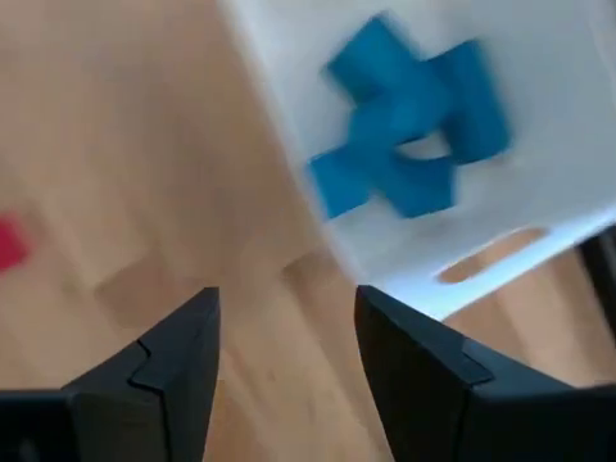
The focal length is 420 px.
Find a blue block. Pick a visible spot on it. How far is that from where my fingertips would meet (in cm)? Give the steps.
Where the fingertips would meet: at (294, 302), depth: about 10.9 cm
Blue block: at (474, 127), depth: about 22.5 cm
Ahead = object depth - fingertip depth = 22.5 - 10.9 = 11.6 cm
Right of the fingertips: about 11.0 cm
Down from the fingertips: about -7.5 cm
Straight-line distance = sqrt(ahead^2 + right^2 + down^2) = sqrt(11.6^2 + 11.0^2 + (-7.5)^2) = 17.7 cm
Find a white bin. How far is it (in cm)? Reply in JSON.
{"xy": [562, 185], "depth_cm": 20.7}
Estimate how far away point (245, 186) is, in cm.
23.1
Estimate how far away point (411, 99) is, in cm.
21.0
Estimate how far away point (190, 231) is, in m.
0.23
